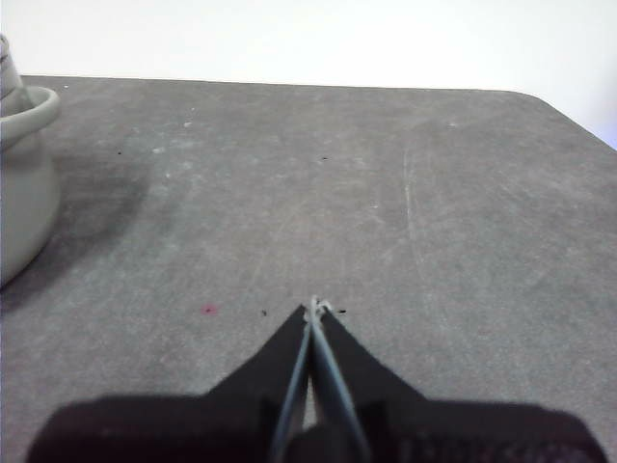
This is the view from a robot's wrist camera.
[request] How far is the spot at (496, 31) from me, looking through this camera (metres)? Digits only.
[reply] 0.684
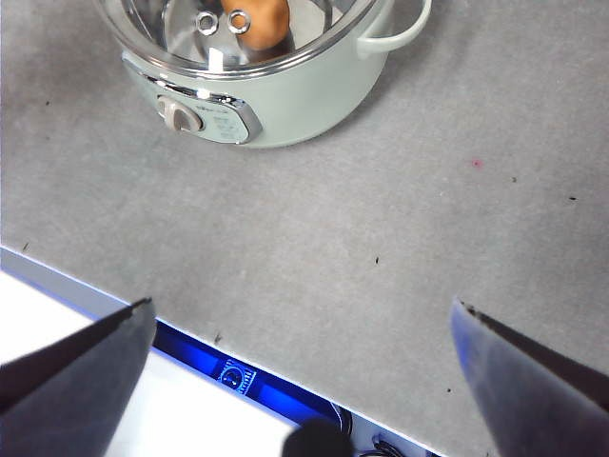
[request] How far is the spot at (416, 181) from me, looking through this camera (metres)? Digits only.
[reply] 0.413
